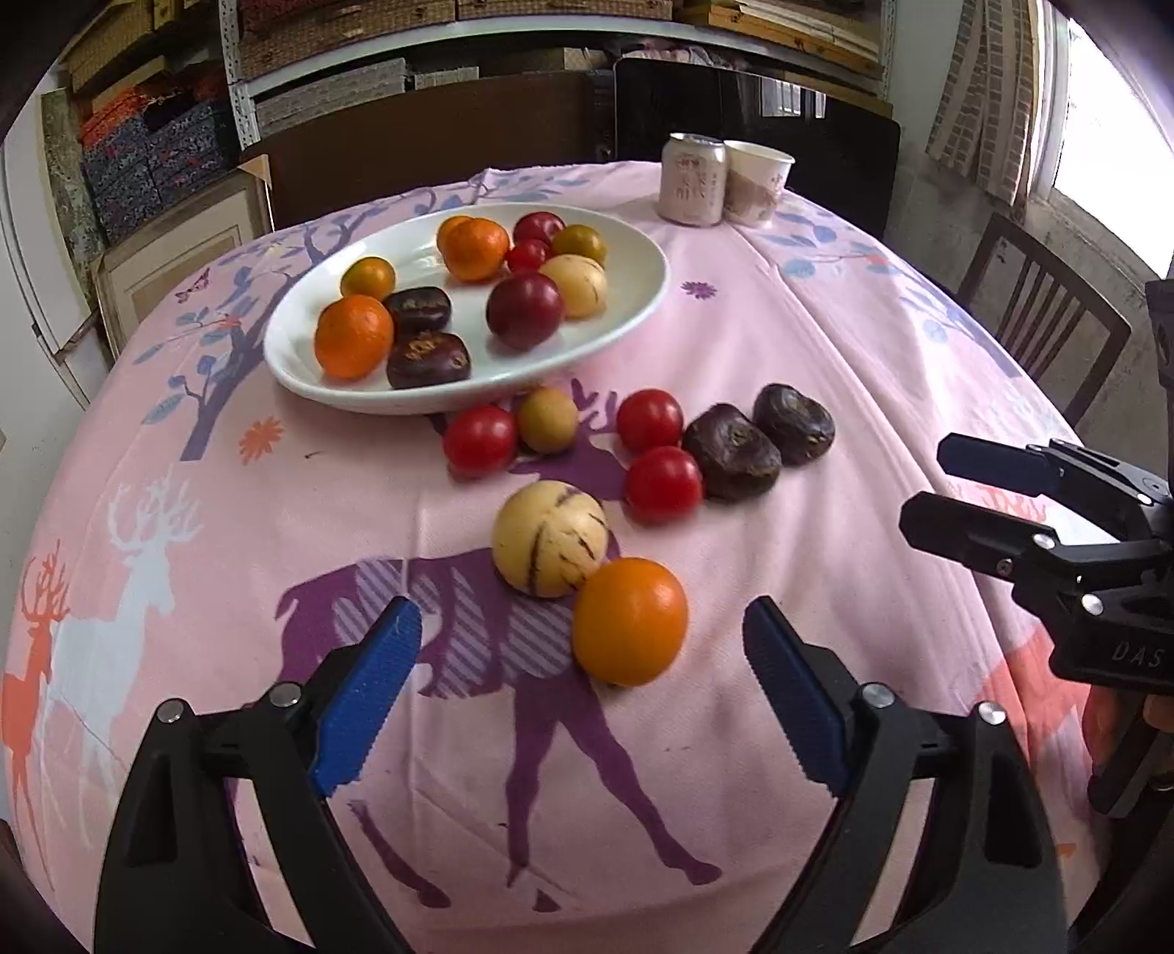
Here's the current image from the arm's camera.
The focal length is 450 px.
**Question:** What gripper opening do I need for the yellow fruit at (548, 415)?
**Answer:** Looks like 2.5 cm.

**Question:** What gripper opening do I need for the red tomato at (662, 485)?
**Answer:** Looks like 3.0 cm.

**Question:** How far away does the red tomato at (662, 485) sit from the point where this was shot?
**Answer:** Estimated at 16.4 cm.

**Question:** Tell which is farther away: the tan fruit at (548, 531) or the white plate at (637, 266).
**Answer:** My answer is the white plate.

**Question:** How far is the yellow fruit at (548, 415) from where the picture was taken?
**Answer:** Depth: 18.4 cm.

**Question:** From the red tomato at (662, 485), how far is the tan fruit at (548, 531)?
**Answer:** It comes to 4.9 cm.

